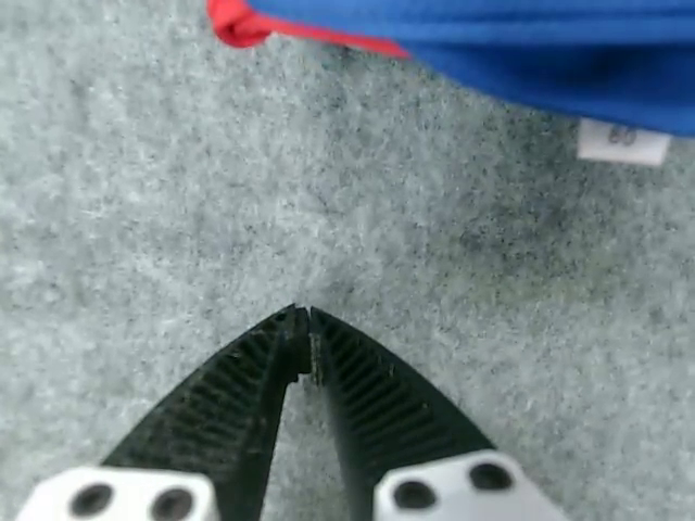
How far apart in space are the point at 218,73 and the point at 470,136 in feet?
0.241

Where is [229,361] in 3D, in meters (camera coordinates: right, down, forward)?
(-0.024, 0.023, 0.108)

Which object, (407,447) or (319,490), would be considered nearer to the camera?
(407,447)

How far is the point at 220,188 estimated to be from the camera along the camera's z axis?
13.5 centimetres

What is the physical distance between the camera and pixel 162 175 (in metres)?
0.133

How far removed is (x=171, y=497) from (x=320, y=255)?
0.251 feet

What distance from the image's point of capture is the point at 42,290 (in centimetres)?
12.8

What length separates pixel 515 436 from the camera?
0.145 metres

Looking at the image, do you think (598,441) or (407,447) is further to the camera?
(598,441)

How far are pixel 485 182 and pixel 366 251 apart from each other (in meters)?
0.041

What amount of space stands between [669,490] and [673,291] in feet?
0.201

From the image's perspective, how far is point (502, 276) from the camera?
14.4cm

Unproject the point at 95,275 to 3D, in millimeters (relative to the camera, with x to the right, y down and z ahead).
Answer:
(-65, 5, 130)

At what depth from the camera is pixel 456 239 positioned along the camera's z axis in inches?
5.63

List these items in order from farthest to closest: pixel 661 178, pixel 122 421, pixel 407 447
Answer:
1. pixel 661 178
2. pixel 122 421
3. pixel 407 447

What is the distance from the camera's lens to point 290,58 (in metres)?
0.140

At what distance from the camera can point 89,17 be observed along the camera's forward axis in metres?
0.132
